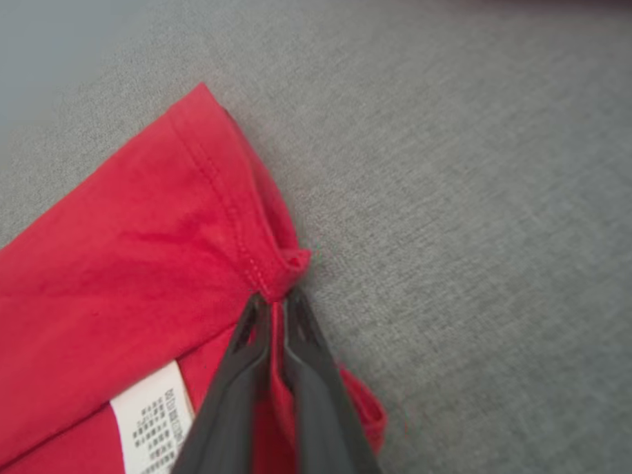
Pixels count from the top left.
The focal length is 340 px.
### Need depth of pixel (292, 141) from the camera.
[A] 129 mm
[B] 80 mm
A

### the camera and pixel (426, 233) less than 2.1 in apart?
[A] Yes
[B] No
B

